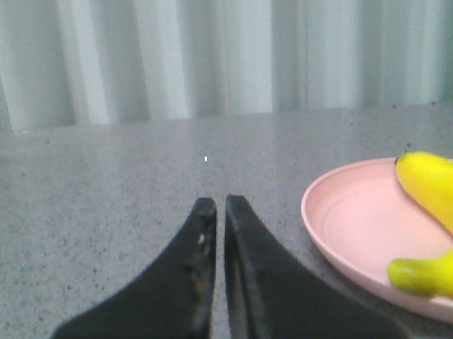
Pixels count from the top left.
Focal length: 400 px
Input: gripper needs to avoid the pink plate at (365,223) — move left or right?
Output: left
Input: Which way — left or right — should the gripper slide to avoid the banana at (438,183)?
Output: left
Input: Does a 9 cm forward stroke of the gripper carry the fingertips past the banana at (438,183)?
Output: no
